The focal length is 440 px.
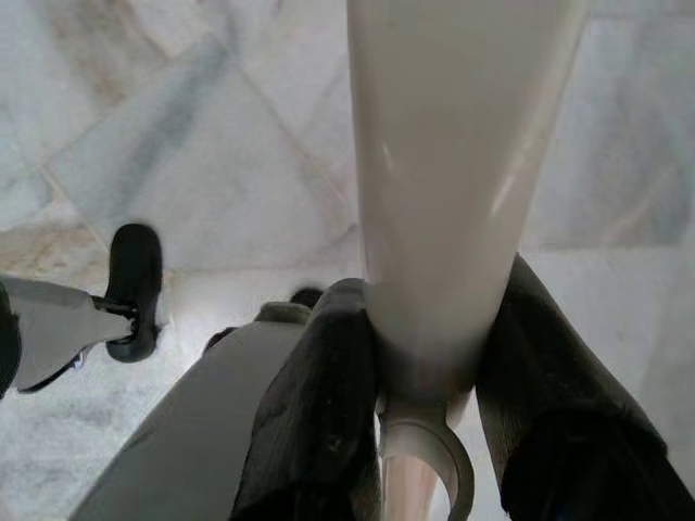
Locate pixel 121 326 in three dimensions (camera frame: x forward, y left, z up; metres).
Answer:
(0.548, 0.283, -0.089)

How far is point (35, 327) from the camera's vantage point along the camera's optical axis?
0.396 metres

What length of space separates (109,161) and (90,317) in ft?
0.852

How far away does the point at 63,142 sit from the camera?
2.058ft

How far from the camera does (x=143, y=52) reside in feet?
2.024

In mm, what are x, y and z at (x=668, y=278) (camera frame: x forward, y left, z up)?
(714, -522, -38)

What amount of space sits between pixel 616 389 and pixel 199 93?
0.664 metres

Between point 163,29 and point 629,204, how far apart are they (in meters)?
0.744

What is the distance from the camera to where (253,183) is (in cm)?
64.3

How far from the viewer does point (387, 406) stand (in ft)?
0.254

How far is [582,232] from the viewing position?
69.0 centimetres

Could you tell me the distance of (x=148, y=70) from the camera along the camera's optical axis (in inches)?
24.40

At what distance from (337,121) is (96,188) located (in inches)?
14.35

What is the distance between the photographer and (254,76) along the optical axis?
2.055ft

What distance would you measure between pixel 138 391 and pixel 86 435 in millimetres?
109

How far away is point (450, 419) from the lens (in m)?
0.079

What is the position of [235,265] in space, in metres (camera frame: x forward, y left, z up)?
(0.655, 0.167, -0.015)

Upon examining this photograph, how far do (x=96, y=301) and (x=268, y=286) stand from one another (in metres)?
0.233
